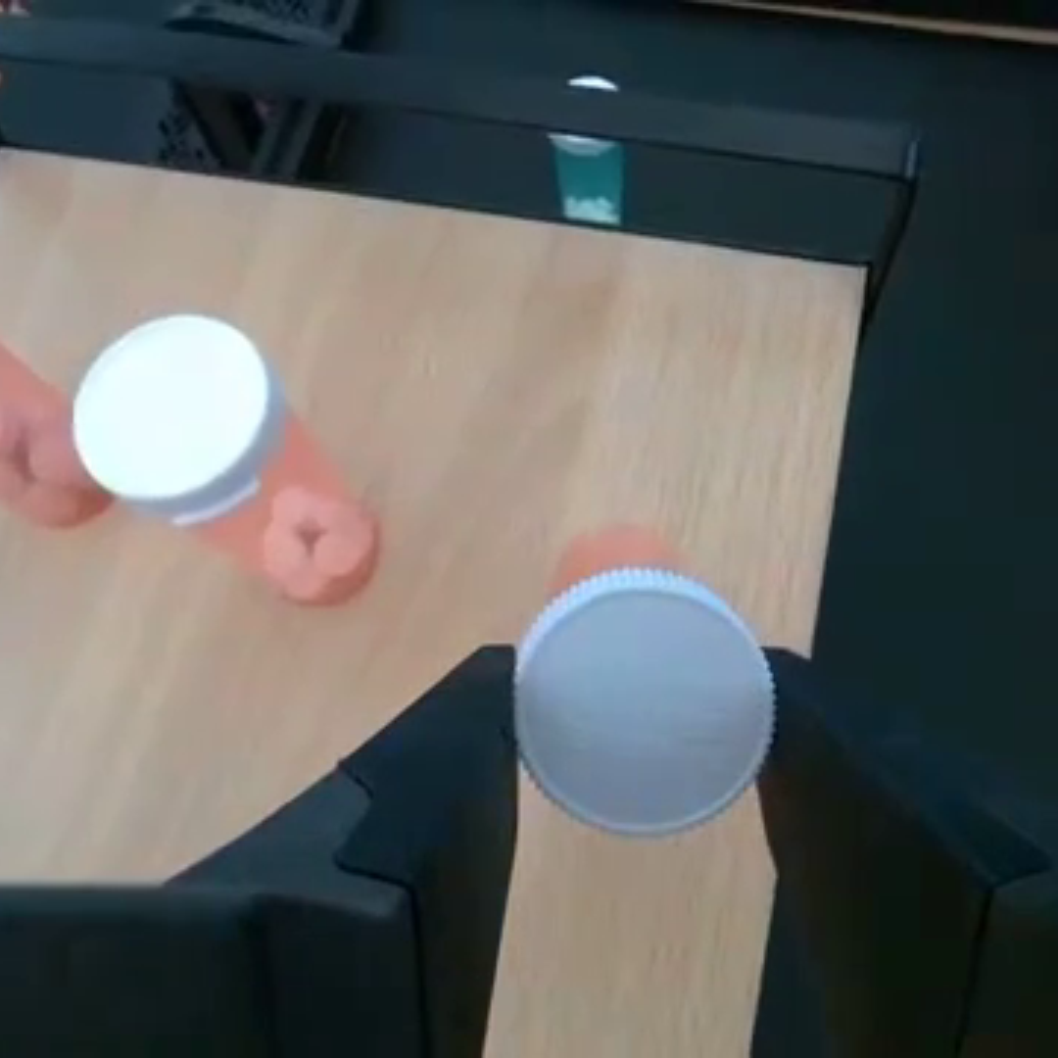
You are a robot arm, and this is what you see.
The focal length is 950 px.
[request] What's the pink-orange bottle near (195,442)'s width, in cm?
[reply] Approximately 2.2 cm.
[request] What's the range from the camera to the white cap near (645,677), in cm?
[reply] Approximately 10.1 cm.
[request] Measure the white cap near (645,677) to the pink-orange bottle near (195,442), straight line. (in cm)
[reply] Approximately 6.5 cm.
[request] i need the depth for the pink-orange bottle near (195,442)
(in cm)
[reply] Approximately 12.2 cm.
